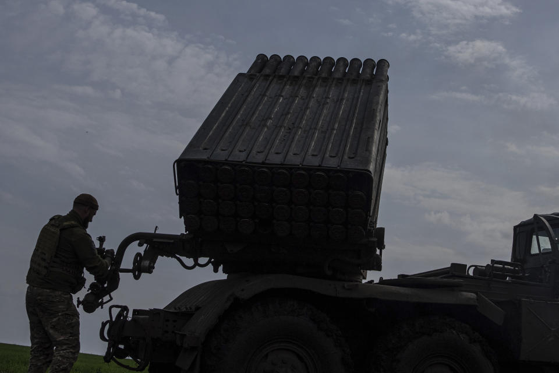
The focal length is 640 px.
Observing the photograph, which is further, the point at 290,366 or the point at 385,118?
the point at 385,118

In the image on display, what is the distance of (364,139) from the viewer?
6.95m

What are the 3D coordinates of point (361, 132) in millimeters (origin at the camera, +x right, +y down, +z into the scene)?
(911, -599, 7102)

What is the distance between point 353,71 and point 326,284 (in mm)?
3235

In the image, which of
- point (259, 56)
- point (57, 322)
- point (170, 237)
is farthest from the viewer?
point (259, 56)

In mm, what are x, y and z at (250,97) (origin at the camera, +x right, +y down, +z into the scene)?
(-358, -1104, 7930)

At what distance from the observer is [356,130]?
7176 mm

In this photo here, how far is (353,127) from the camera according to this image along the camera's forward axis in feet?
23.6

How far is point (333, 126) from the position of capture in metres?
7.27

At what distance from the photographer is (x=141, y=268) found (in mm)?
7574

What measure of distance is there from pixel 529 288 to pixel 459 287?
1.25 metres

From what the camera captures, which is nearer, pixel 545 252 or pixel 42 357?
pixel 42 357

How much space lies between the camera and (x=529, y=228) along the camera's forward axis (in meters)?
9.02

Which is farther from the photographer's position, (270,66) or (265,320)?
(270,66)

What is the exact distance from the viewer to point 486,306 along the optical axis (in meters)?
6.89

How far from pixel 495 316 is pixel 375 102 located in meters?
2.77

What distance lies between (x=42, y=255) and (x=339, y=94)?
12.9 ft

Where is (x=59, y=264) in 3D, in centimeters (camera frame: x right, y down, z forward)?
(-220, 78, 638)

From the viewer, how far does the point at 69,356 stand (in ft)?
20.2

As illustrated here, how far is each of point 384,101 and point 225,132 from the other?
210 centimetres

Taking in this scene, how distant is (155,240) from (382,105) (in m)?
3.21

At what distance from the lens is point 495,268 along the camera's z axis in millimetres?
7953

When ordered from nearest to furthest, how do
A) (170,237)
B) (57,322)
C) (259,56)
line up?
1. (57,322)
2. (170,237)
3. (259,56)
